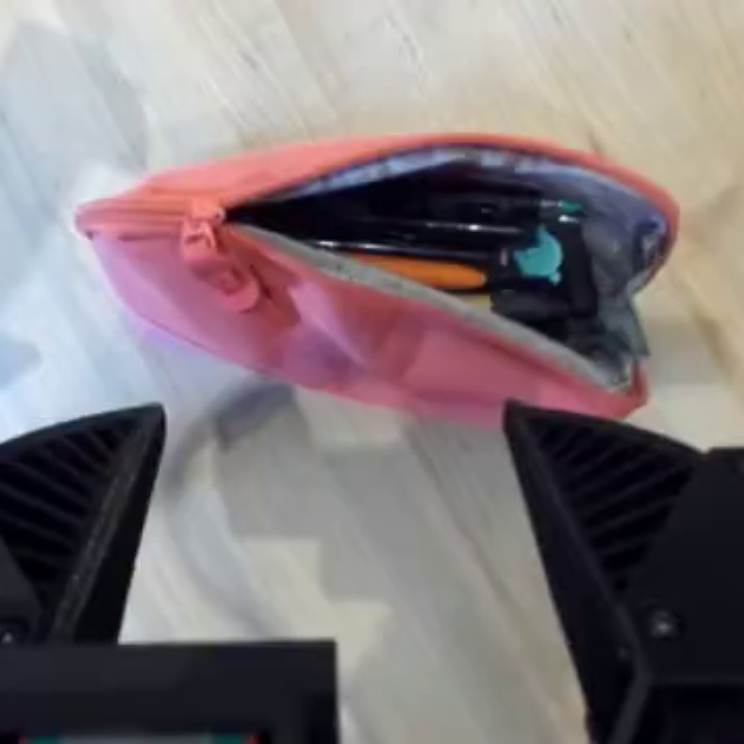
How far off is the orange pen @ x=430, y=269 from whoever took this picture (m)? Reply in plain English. The range from the camera to the orange pen @ x=430, y=269 is 0.297 m.
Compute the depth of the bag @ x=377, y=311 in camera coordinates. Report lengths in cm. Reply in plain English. The bag @ x=377, y=311 appears at a camera distance of 27.3 cm.
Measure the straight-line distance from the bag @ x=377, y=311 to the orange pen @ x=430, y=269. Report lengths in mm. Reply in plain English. The distance from the bag @ x=377, y=311 to the orange pen @ x=430, y=269 is 38 mm.
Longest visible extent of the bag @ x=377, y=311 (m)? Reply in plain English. The true length of the bag @ x=377, y=311, not its pixel size, is 0.215 m.
